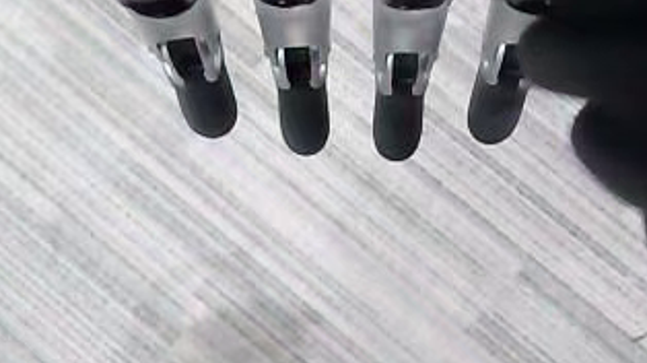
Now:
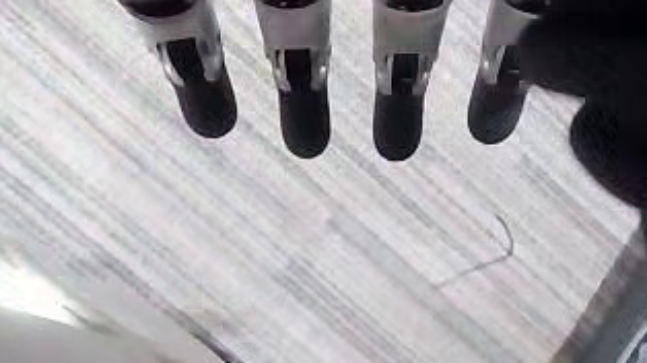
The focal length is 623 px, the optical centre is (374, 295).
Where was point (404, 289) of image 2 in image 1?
[599, 341]
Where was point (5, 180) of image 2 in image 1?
[228, 248]
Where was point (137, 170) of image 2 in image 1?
[338, 232]
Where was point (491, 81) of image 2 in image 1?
on the gripper
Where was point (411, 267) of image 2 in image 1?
[605, 317]
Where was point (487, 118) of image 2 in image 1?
on the gripper
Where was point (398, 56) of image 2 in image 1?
on the gripper
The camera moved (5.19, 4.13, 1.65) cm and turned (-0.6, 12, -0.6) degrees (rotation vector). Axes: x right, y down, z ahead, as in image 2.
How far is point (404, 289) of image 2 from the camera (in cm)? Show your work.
Same point in image 1: (599, 341)
Lens distortion: small
With the camera's turn undone = (599, 341) rotated by (0.6, -12, 0.6) degrees = (459, 334)
Disparity in x = 459 - 404 = 55 px
Pixels from centre = 459 - 374 = 85 px
Depth = (focal length * move right - pixels from centre * move ahead) / disparity = (623 * 5.19 - 85 * 1.65) / 55 = (3233.37 - 140.25) / 55 = 3093.12 / 55 = 56.2 cm
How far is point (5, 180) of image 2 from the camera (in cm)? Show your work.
Same point in image 1: (228, 248)
Lens distortion: small
With the camera's turn undone = (228, 248) rotated by (0.6, -12, 0.6) degrees = (81, 235)
Disparity in x = 81 - 5 = 76 px
Pixels from centre = 81 - 374 = -293 px
Depth = (focal length * move right - pixels from centre * move ahead) / disparity = (623 * 5.19 - (-293) * 1.65) / 76 = (3233.37 - (-483.45)) / 76 = 3716.82 / 76 = 48.9 cm
